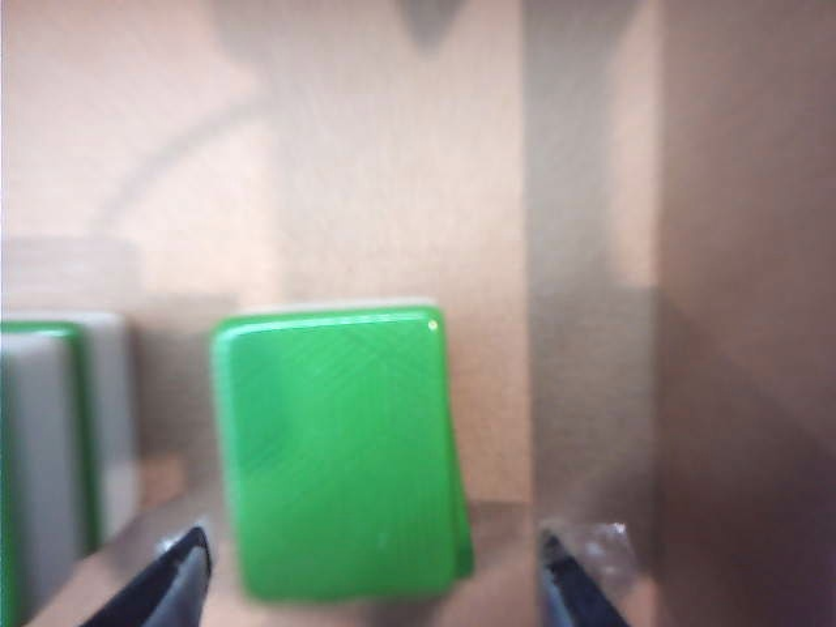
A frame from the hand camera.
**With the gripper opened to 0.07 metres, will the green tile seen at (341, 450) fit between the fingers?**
yes

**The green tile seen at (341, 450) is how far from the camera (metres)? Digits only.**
0.079

